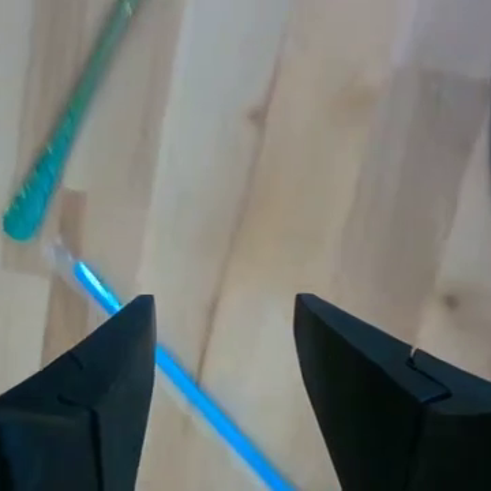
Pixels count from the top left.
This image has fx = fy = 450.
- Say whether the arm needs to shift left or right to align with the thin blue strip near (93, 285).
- left
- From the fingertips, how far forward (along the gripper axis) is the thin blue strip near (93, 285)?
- roughly 10.4 centimetres
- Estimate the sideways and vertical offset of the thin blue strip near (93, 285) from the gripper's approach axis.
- 6.0 centimetres left, 4.2 centimetres down
